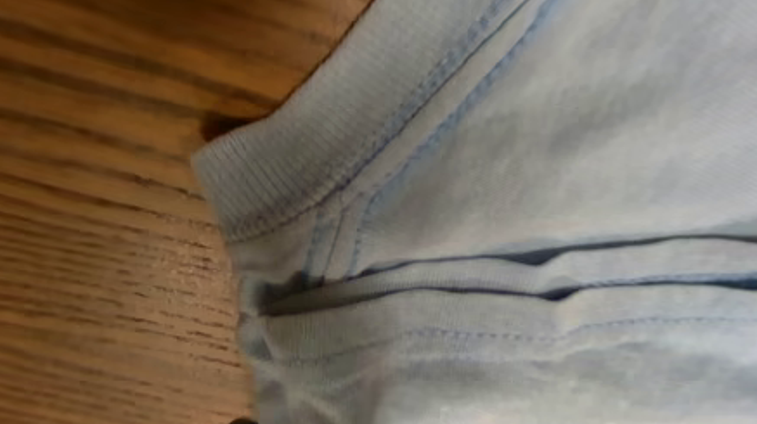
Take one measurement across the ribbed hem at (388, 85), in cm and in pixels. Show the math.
Actual size ≈ 1.8 cm
Edges: (345, 38), (415, 113)
Size in pixels = √((415 - 345)² + (113 - 38)²) = 103 px
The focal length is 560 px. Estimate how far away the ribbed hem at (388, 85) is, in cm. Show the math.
Distance from the camera = focal length × actual size / size in pixels = 560 × 1.8 / 103 = 9.8 cm
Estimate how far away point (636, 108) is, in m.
0.104
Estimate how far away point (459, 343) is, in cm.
12.8
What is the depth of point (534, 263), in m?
0.121
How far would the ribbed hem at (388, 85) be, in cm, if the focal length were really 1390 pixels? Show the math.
Distance from the camera = focal length × actual size / size in pixels = 1390 × 1.8 / 103 = 24.3 cm
